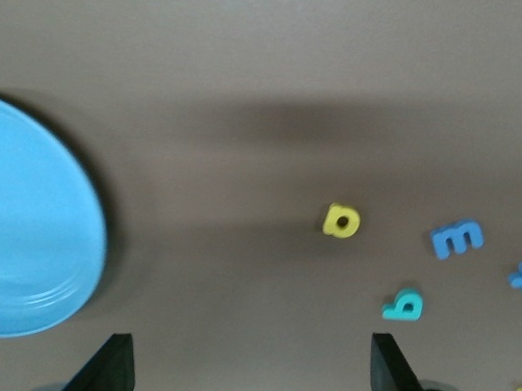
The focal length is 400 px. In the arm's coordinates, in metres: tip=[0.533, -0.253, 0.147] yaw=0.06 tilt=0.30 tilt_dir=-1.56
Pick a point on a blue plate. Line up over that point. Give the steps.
Blue plate: pixel (24, 232)
Spot straight below the gripper: (267, 196)
Gap right in the picture ~ -0.187 m
Gap up in the picture ~ -0.022 m
Picture right, in the arm's axes = (cos(yaw), sin(yaw)) = (cos(0.06), sin(0.06)) = (0.998, 0.060)
Picture up, in the arm's axes = (-sin(yaw), cos(yaw)) = (-0.060, 0.998)
Move = gap right * picture right + gap up * picture up = -0.187 * (0.998, 0.060) + (-0.022) * (-0.060, 0.998) = (-0.185, -0.033) m
Target = tip + move = (0.533, -0.253) + (-0.185, -0.033) = (0.348, -0.286) m
Length of the move = sqrt((-0.185)**2 + (-0.033)**2) = 0.188 m
Lined up to begin with (within 0.02 m)? 0.188 >= 0.02, so no
